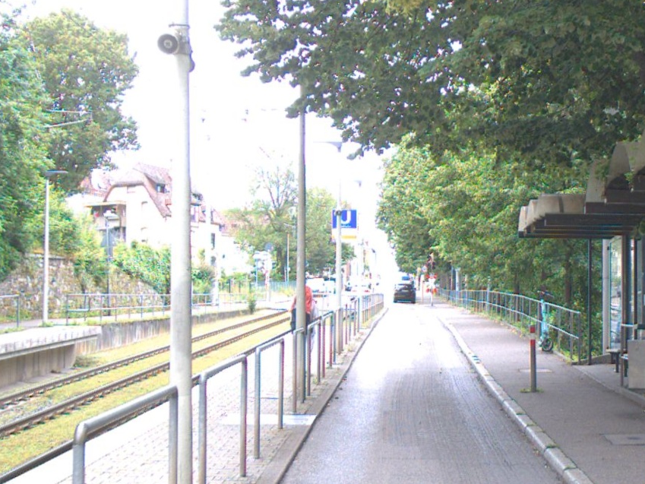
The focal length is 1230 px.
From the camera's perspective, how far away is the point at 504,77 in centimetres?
2047

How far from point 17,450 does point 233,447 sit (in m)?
8.88

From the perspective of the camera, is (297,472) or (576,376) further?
(576,376)

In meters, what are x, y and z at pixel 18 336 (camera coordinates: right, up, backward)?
(-7.84, -2.34, -32.64)

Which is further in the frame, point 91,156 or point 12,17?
point 91,156

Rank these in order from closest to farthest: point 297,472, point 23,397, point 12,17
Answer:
point 297,472, point 23,397, point 12,17

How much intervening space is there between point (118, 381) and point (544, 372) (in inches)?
533

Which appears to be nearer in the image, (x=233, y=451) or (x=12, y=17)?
(x=233, y=451)

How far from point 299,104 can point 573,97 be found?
4319mm

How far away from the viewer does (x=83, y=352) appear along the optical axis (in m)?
37.2

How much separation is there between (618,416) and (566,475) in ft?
12.2

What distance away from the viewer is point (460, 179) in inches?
1524

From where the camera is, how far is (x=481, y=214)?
3284cm

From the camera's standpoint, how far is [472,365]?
2346cm

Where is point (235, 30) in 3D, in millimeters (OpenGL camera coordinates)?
(-985, 2325, -14450)

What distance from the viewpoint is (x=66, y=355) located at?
35.1m

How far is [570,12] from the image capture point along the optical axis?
1384 centimetres

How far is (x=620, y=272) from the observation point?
2149cm

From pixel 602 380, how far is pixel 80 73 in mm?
47816

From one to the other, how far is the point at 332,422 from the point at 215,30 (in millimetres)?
4524

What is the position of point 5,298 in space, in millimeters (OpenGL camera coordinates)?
(-9918, -1710, -39684)

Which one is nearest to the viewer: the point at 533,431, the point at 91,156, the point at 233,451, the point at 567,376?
the point at 233,451

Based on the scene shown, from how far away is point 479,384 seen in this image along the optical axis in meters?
19.4
